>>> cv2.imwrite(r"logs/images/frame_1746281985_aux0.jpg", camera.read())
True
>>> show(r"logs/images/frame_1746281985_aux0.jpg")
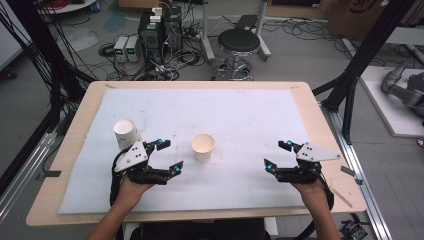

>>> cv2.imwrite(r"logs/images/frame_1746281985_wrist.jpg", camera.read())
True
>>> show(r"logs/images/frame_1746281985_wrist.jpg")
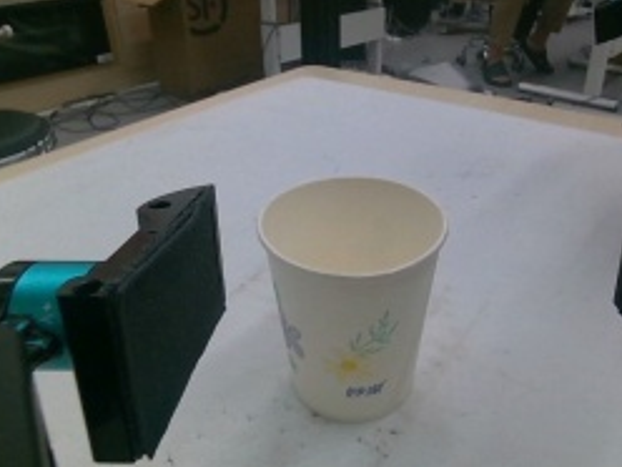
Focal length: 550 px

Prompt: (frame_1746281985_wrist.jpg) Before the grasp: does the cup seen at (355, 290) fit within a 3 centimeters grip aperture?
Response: No

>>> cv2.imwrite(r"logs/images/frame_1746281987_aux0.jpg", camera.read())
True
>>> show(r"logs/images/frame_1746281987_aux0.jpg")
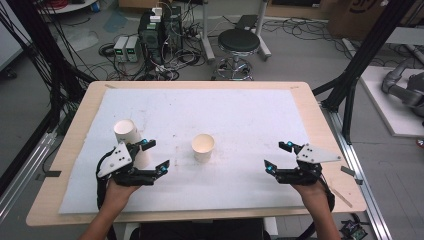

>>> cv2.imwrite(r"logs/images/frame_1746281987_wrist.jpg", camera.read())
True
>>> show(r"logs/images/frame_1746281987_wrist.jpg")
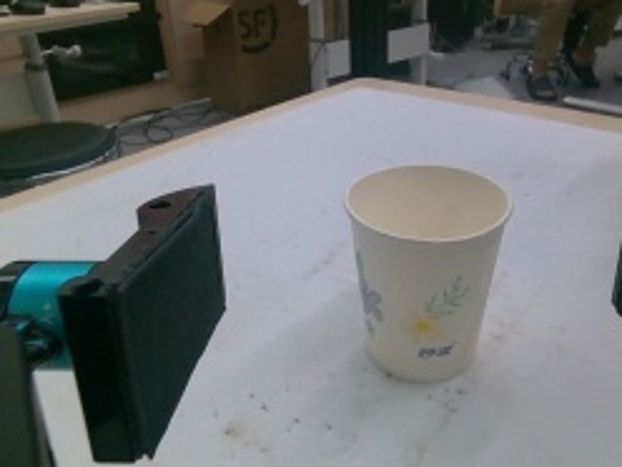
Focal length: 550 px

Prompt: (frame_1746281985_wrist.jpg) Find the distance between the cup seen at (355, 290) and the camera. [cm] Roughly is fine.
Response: 18

